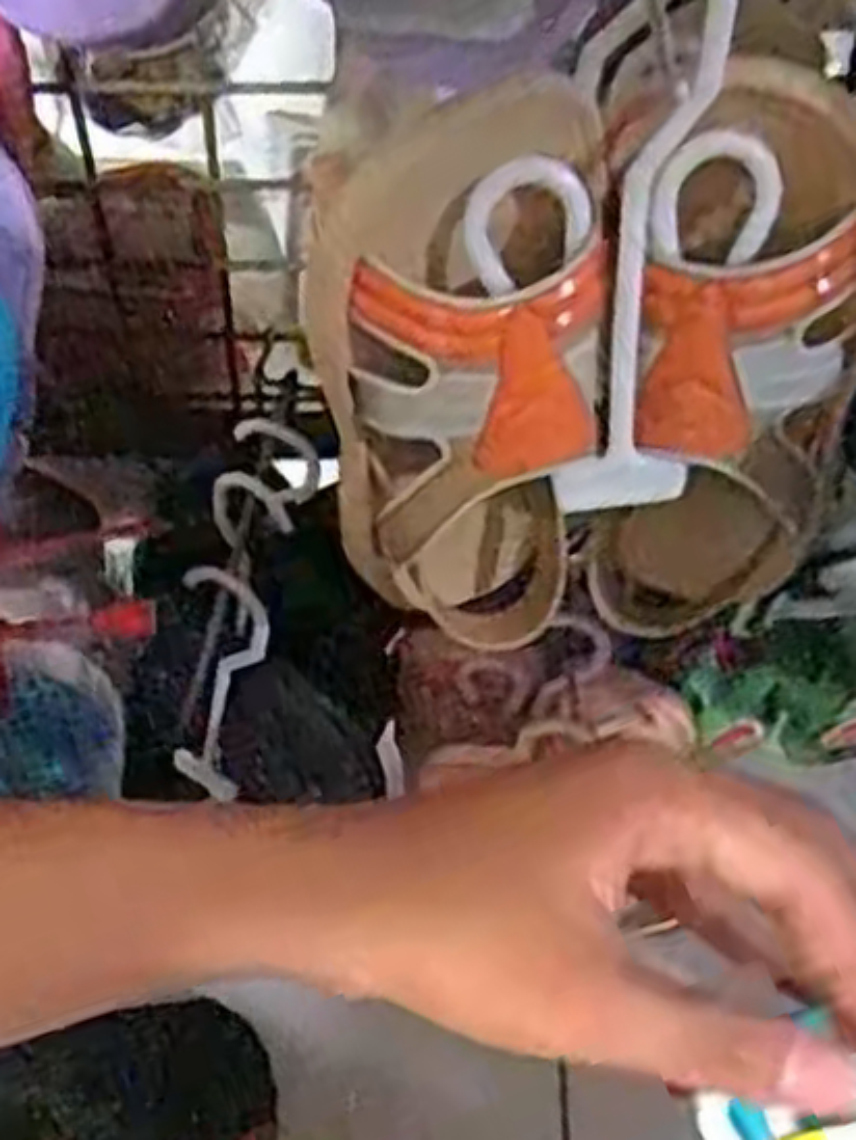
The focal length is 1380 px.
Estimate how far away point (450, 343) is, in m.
0.409
